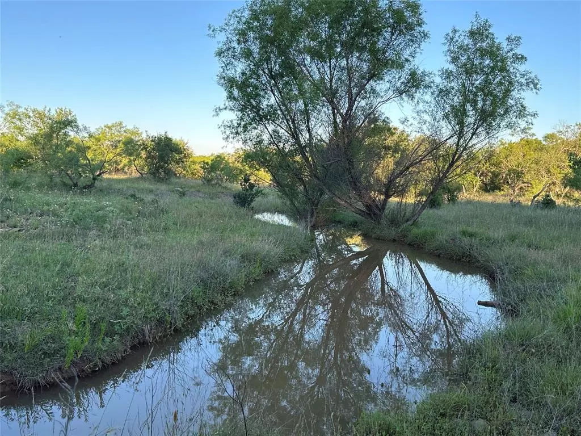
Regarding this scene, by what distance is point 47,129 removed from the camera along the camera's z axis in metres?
15.9

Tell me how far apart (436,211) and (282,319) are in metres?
11.7

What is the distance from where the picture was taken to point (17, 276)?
4.93 meters

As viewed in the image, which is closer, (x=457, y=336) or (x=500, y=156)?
(x=457, y=336)

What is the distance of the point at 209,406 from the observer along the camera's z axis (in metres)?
3.61

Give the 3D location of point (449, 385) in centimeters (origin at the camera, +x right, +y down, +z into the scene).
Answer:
(175, 183, 392)

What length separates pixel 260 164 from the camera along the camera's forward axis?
1370 centimetres

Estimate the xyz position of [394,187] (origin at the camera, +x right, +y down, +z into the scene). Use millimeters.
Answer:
(3637, -1060, 12477)

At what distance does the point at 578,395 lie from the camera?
305cm

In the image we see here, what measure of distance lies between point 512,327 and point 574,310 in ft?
2.66

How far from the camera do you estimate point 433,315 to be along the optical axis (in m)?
6.36

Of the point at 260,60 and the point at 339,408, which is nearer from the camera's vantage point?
the point at 339,408

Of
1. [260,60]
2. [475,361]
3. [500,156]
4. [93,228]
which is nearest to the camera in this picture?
[475,361]

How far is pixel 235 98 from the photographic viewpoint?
12914mm

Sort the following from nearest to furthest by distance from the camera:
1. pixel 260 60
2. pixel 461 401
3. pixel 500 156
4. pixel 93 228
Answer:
1. pixel 461 401
2. pixel 93 228
3. pixel 260 60
4. pixel 500 156

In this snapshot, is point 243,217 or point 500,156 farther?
point 500,156

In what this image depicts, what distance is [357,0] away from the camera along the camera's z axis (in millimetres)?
10789

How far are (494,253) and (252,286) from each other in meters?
5.80

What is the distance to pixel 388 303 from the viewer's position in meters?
6.94

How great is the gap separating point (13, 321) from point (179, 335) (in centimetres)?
201

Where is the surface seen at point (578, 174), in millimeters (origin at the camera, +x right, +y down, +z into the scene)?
(9787, -1475, 12141)

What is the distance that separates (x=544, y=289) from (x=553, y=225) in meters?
5.98

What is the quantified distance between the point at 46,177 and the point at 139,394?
1499cm
